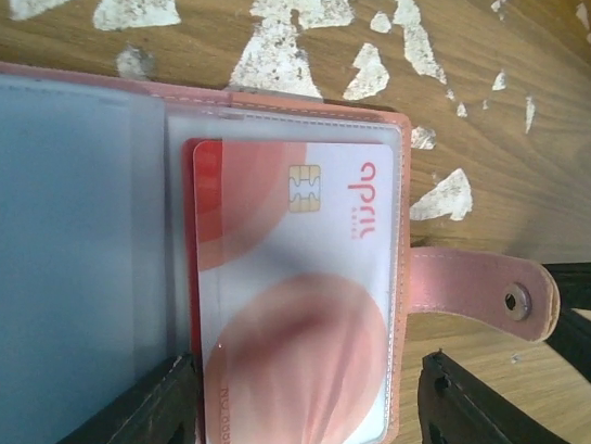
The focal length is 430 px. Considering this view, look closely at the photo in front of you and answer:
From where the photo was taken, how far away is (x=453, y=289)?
0.126 metres

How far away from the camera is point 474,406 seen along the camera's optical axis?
0.220 ft

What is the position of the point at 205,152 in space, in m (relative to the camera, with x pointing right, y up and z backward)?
(-0.018, 0.014, -0.087)

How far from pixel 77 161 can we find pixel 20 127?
10mm

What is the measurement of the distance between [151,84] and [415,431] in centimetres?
14.2

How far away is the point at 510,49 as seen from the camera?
0.158 metres

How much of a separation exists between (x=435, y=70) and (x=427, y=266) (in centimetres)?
6.3

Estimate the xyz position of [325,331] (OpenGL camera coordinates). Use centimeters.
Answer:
(0.8, -2.8, -10.7)

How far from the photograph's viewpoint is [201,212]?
0.088 meters

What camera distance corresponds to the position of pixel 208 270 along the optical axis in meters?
0.090

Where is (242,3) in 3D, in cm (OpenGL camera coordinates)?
(-1.2, 5.0, -9.8)

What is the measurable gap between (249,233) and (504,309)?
7.3 cm

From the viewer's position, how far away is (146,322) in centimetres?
8.8

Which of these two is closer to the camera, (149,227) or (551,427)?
(149,227)

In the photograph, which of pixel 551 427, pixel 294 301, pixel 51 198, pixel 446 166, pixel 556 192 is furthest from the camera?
pixel 551 427

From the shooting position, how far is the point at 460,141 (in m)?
0.147

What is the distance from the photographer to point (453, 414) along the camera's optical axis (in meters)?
0.075

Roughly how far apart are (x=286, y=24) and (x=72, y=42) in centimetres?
4.9

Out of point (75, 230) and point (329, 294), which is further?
point (329, 294)

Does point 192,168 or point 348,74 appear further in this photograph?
point 348,74

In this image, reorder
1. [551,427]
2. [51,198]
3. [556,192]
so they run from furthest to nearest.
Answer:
[551,427] → [556,192] → [51,198]

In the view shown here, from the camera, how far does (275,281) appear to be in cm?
9.9
